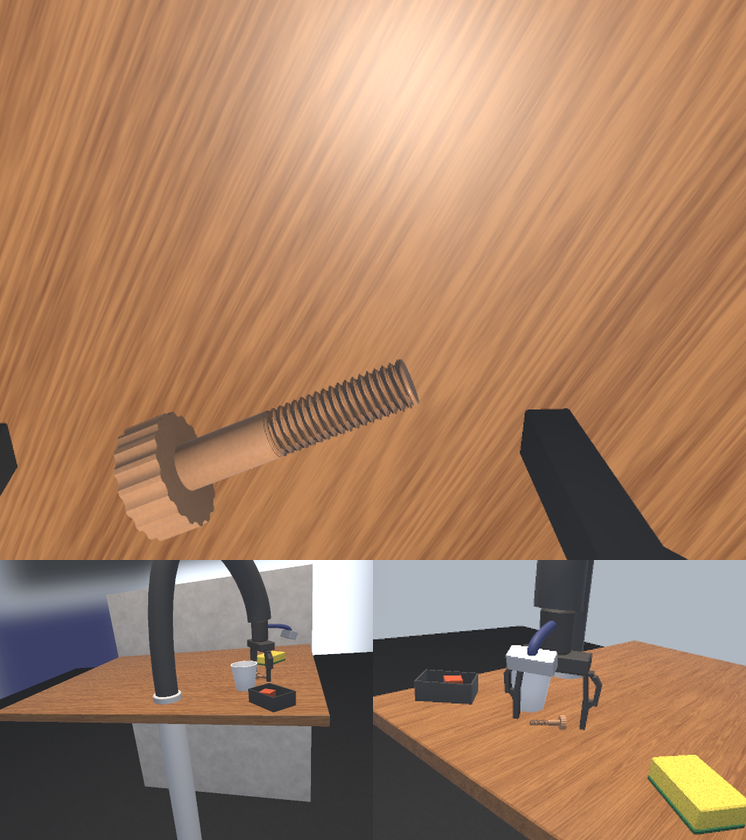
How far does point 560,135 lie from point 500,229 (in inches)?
0.81

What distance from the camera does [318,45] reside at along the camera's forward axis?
4.71 inches

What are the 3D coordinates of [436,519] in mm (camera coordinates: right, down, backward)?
(15, 57, -166)

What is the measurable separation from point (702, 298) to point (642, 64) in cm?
5.1

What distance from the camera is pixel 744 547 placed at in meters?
0.176

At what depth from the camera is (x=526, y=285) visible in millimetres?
142

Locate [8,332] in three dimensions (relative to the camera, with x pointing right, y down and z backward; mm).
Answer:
(-75, 11, -138)

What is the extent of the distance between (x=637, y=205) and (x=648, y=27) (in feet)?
0.107

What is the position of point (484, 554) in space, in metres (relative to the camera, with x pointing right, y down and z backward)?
(0.027, 0.067, -0.171)

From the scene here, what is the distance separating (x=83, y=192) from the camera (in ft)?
0.417

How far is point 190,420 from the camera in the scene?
0.149 meters

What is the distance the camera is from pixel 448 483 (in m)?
0.161

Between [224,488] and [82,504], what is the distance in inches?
1.33

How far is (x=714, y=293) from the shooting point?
0.146 meters

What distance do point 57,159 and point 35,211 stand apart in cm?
1.2

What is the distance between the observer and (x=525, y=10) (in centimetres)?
12.0

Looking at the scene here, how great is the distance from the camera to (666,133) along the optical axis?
0.430 feet
